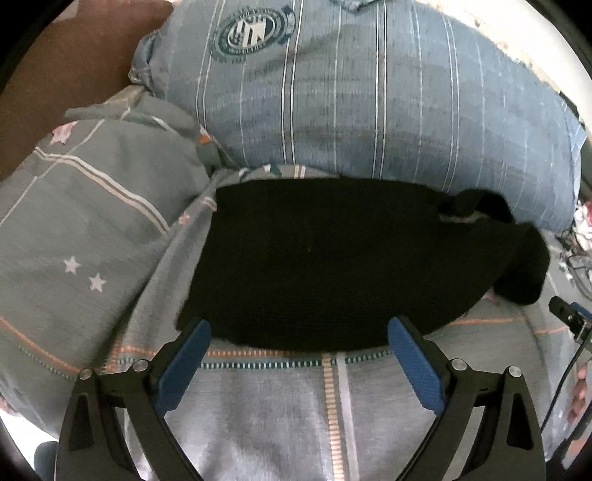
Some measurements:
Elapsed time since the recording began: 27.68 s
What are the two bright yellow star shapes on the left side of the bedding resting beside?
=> The stars are pale, not bright yellow.
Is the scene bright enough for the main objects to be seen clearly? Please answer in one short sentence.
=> Yes, the scene is lit well enough for the main objects to be seen clearly.
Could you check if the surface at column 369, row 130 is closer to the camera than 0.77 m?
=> Yes
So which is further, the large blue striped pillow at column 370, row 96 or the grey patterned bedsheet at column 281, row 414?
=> The large blue striped pillow
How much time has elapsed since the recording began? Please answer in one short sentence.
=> The elapsed time since the recording began is 27.68 s.
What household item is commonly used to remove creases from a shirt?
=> A clothes iron
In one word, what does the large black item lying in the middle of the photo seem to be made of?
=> Fabric
